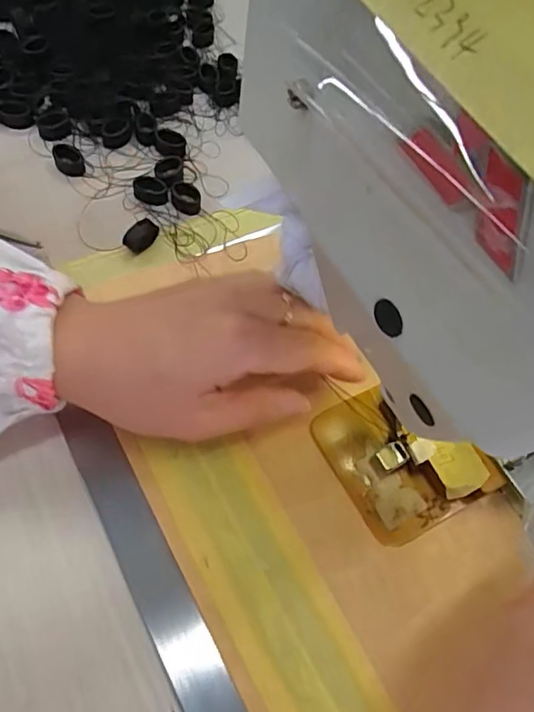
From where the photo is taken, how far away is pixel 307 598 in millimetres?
236

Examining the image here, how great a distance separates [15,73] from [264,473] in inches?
12.13

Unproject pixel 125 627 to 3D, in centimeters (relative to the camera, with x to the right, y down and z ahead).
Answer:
(-6.0, 11.5, 22.7)

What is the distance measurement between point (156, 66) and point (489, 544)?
36.9cm

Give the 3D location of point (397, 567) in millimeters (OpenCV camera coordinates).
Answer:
(60, 97, 249)

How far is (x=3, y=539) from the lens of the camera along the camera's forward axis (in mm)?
234

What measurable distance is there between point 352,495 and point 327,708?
8.9 cm

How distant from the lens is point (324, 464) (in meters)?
0.27

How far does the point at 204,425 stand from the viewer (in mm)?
230

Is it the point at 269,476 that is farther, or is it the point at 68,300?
the point at 269,476

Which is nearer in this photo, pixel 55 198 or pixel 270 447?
pixel 270 447

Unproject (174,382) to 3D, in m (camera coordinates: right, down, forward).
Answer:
(-0.037, 0.011, 0.214)

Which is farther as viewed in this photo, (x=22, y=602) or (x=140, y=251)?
(x=140, y=251)

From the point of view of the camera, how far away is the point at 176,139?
34.6 centimetres

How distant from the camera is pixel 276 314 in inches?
9.11

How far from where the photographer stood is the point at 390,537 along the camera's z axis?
25.5cm

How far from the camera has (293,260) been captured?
220mm

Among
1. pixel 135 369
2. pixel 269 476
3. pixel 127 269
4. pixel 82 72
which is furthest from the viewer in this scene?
pixel 82 72

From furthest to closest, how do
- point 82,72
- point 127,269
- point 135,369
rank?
point 82,72
point 127,269
point 135,369

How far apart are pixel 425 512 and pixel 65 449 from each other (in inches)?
6.93

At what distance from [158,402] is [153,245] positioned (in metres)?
0.12

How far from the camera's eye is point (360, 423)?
0.28 m

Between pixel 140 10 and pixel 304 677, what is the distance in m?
0.44
